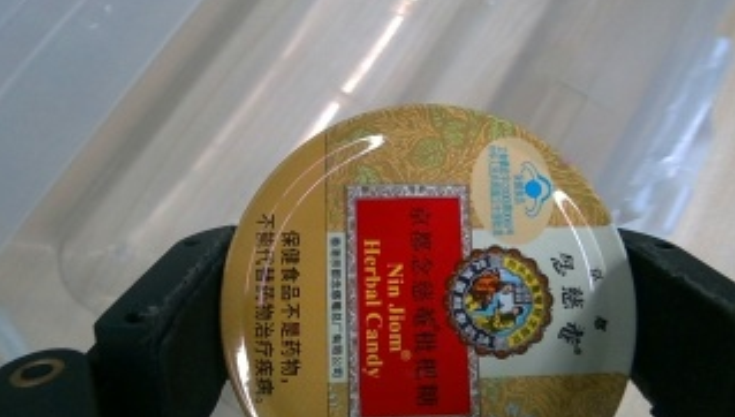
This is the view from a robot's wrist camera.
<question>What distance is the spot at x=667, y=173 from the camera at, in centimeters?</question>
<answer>About 24.1 centimeters.</answer>
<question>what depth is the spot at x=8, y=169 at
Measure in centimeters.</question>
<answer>About 23.9 centimeters.</answer>
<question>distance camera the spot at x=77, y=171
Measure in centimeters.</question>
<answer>About 23.9 centimeters.</answer>
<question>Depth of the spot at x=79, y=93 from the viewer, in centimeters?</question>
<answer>About 25.0 centimeters.</answer>
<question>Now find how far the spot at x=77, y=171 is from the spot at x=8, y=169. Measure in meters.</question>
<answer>About 0.033 meters.</answer>
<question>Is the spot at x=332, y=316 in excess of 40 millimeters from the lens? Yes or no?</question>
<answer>Yes.</answer>
